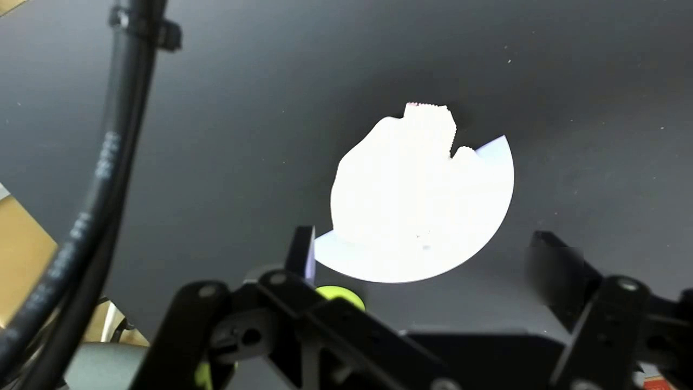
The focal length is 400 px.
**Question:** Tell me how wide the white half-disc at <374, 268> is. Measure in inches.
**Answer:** around 7.5 inches

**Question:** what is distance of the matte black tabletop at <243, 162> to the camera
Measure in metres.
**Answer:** around 0.434 metres

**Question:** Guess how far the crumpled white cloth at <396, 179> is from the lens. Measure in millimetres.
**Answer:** around 424 millimetres

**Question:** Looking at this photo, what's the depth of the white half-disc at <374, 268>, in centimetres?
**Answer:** around 49.3 centimetres

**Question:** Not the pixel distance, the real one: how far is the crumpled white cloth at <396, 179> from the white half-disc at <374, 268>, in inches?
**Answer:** around 5.1 inches

